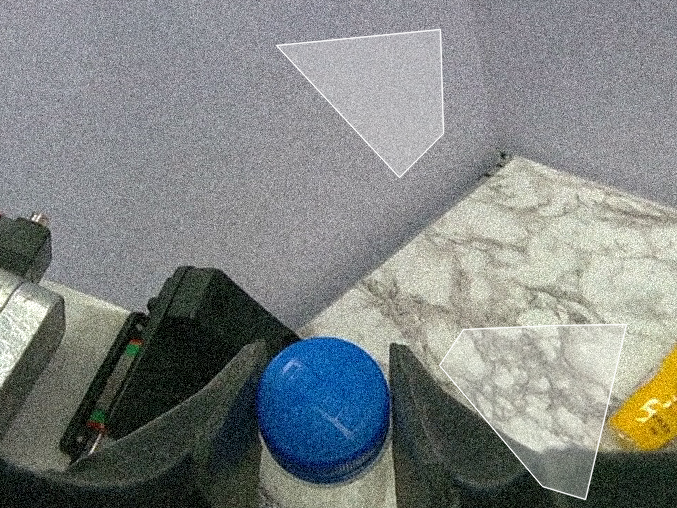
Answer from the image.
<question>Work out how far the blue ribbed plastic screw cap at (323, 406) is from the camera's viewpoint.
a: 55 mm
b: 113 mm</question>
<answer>b</answer>
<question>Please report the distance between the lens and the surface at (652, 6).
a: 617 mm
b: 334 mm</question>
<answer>a</answer>
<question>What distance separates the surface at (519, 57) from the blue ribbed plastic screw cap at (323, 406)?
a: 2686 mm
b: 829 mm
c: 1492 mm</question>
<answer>b</answer>
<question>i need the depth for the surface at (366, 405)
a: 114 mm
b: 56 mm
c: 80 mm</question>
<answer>a</answer>
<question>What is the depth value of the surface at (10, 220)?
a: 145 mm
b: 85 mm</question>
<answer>a</answer>
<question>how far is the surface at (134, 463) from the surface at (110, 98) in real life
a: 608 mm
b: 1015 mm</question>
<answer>a</answer>
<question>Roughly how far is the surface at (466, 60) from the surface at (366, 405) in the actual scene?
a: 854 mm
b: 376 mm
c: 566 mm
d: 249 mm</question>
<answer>a</answer>
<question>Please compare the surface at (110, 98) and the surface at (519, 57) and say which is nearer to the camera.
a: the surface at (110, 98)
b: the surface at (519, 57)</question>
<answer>a</answer>
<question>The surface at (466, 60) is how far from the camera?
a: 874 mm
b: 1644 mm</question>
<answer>a</answer>
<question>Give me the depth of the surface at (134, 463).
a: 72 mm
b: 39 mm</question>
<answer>a</answer>
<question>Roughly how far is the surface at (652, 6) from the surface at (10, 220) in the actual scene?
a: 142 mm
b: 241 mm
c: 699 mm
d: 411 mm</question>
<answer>c</answer>
